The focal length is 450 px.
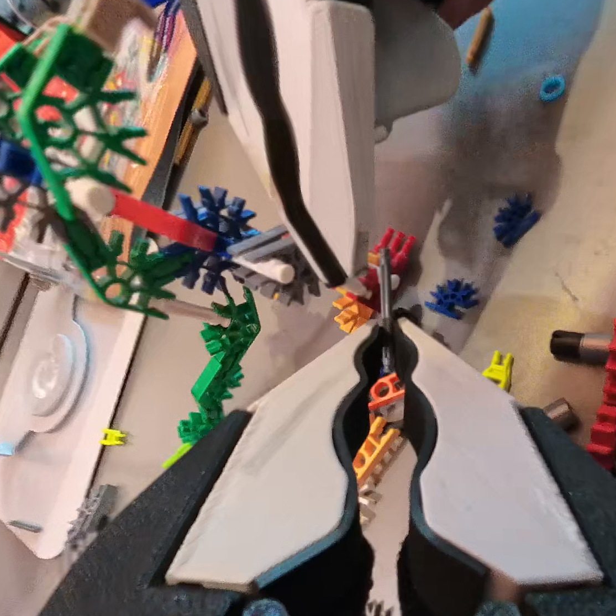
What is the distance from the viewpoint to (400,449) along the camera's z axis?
17.2 centimetres

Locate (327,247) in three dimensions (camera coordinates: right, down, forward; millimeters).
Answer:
(8, -17, 145)

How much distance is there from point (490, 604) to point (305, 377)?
6.4cm

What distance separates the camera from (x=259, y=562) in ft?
0.206

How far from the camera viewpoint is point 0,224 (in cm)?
15.8

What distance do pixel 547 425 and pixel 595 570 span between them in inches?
1.28

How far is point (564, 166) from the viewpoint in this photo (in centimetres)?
16.7

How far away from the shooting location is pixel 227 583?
61 mm

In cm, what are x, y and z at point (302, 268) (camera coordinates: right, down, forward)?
(0.0, -1.2, 16.2)

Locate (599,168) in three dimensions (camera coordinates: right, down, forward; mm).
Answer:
(109, -51, 157)

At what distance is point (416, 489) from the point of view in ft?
0.234

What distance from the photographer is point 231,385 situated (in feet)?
0.703

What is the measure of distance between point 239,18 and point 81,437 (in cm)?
28.1

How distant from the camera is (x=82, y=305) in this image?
0.383 metres

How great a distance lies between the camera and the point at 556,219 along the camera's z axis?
0.529 feet
